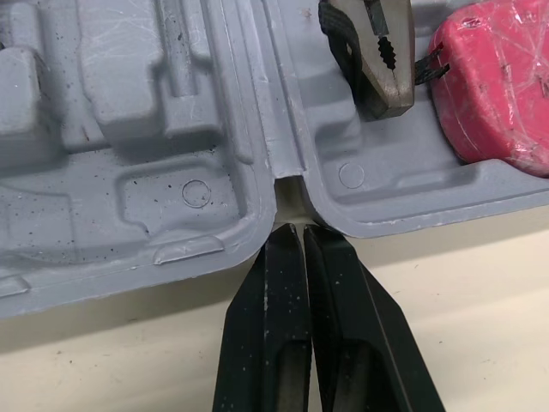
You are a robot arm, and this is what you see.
Please report the distance between the lens and pixel (500,331). Roughly is fine. Spell it out.
Answer:
One hundred eleven millimetres.
What's the depth of pixel (337,149) in this frame? Roughly is fine. Spell it out.
Answer:
One hundred three millimetres.
What's the distance to pixel (429,172) from the camera position? Roughly is fine. Spell it out.
Answer:
One hundred ten millimetres.
